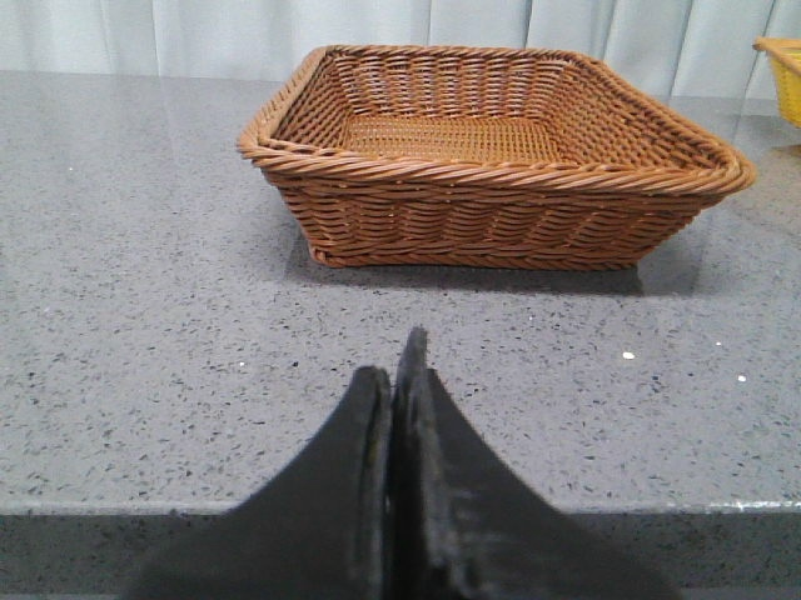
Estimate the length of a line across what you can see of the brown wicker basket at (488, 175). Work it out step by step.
Actual size: about 23.6 cm
Edge pixels: (241, 154), (750, 161)
Apparent size = sqrt((750 - 241)^2 + (161 - 154)^2) = 509 px
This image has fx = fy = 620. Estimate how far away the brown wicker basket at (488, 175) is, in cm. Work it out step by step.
Depth = focal length * actual size / apparent size = 620 * 23.6 / 509 = 28.7 cm
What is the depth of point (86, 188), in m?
0.412
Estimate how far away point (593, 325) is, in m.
0.284
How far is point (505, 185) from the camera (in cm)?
26.7
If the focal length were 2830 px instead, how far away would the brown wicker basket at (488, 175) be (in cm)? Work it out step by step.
Depth = focal length * actual size / apparent size = 2830 * 23.6 / 509 = 131.2 cm
